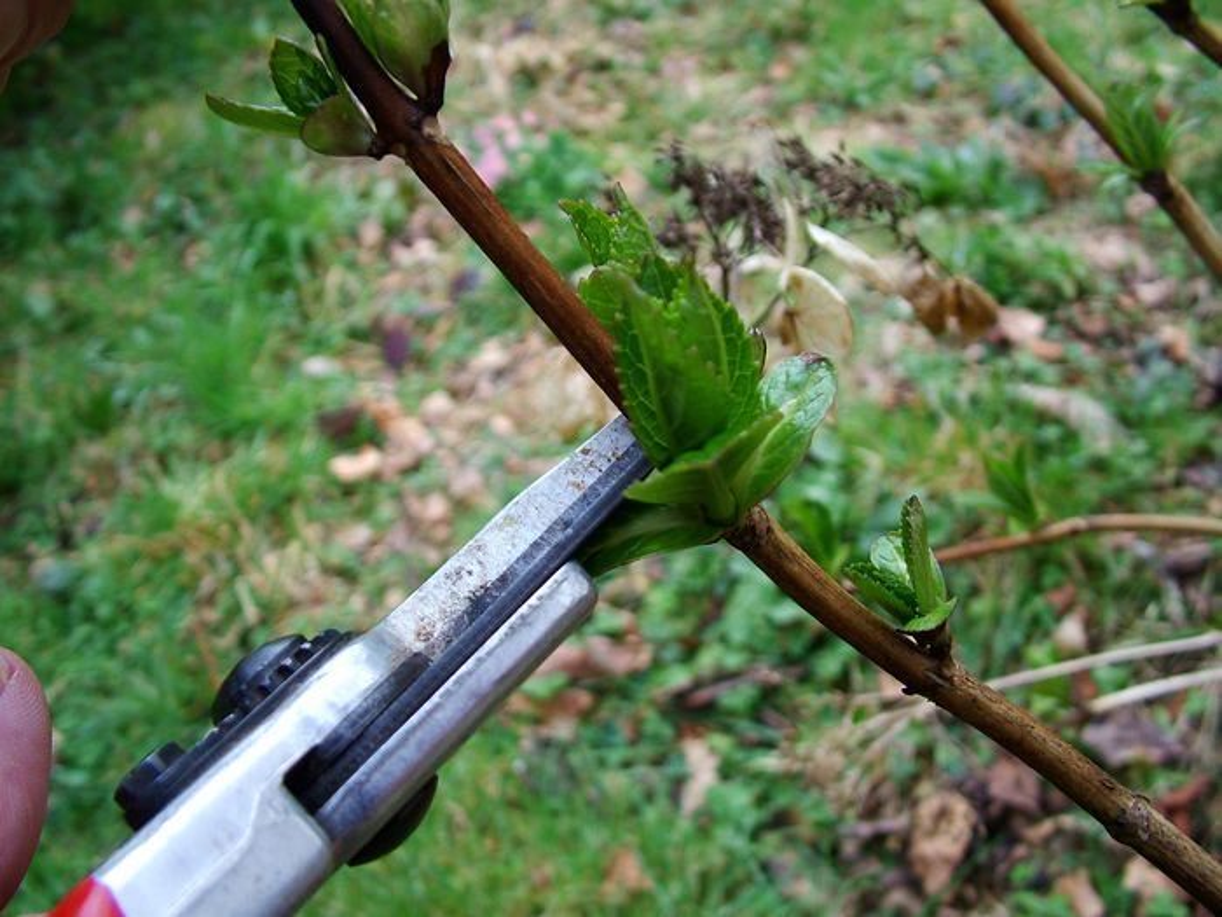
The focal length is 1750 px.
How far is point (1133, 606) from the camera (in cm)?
68.0
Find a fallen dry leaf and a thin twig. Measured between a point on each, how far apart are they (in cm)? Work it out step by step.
Fallen dry leaf: at (1132, 739), depth ≈ 62.2 cm
Thin twig: at (1109, 659), depth ≈ 51.7 cm
Difference across the image ≈ 5.6 cm
Depth difference = 62.2 − 51.7 = 10.5 cm
Total distance = √(difference across the image² + depth difference²) = √(5.6² + 10.5²) = 11.9 cm
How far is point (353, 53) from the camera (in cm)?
26.4
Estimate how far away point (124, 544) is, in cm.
87.0
